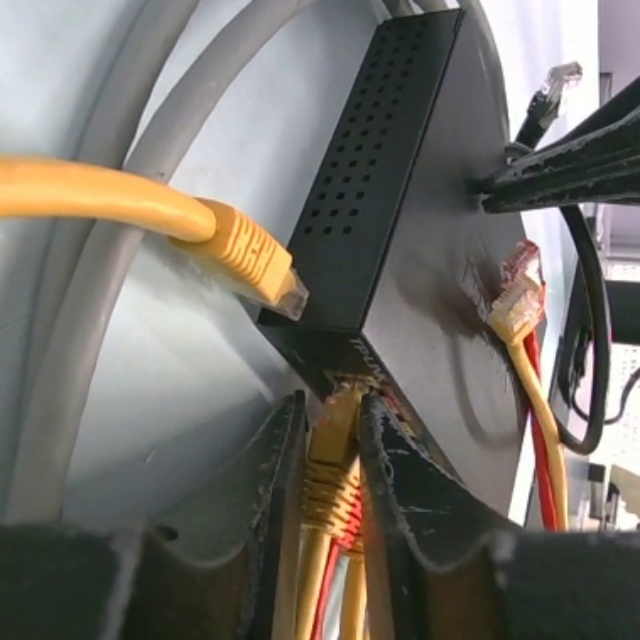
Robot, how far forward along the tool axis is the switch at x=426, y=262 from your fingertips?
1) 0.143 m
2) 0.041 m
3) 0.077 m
2
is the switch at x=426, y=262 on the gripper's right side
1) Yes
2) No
1
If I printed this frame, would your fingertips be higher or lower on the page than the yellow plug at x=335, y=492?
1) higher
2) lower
1
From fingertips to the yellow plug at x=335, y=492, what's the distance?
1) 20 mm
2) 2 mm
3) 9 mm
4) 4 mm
1
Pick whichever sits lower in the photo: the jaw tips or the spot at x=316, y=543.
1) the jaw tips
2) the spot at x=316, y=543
2
